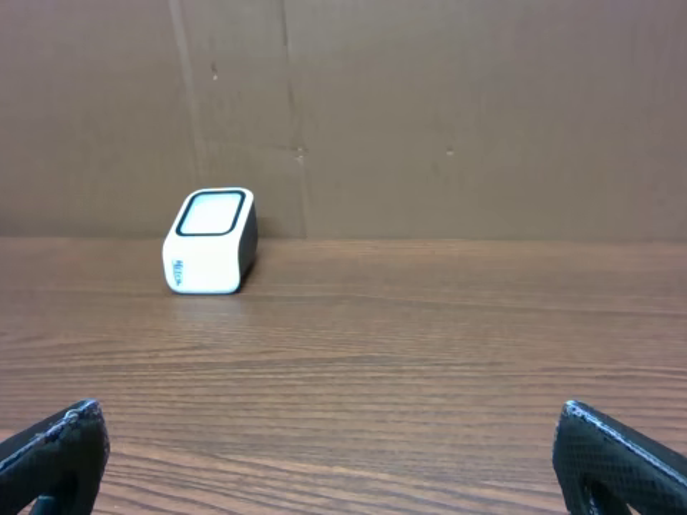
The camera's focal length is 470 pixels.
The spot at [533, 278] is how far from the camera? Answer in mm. 520
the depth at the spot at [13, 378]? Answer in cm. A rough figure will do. 41
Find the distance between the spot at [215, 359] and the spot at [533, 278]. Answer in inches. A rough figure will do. 14
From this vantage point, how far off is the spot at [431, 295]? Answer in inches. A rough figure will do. 20
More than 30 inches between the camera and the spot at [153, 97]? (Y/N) N
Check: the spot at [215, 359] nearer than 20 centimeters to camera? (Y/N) N
